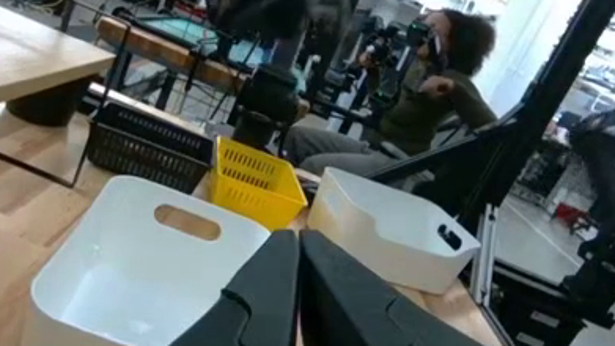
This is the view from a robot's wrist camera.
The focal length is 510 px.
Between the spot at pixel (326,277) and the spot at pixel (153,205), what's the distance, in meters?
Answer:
0.360 m
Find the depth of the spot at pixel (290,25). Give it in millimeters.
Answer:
596 mm
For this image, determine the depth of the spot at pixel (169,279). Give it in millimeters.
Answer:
427 mm
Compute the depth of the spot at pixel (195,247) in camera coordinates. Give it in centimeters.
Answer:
42.6 cm
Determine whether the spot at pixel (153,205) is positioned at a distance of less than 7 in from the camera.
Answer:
no
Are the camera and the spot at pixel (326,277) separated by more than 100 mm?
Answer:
no
